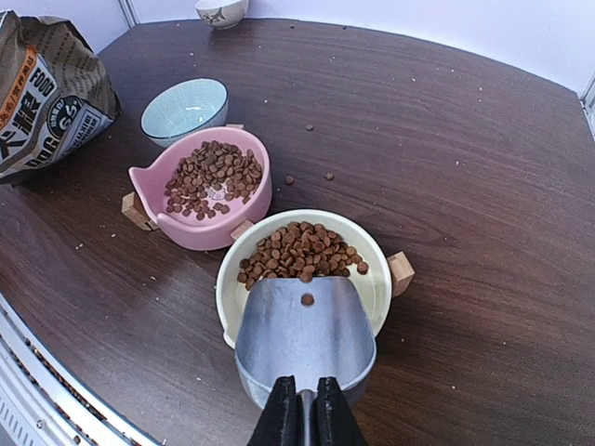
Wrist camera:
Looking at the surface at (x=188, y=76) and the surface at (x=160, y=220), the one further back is the surface at (x=188, y=76).
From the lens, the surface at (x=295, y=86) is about 43.3 cm away.
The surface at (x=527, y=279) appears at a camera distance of 25.5 cm.
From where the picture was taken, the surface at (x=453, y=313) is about 24.8 cm away.
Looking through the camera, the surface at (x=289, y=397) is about 7.8 cm away.
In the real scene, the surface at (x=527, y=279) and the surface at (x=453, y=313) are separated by 9.4 cm, point to point.
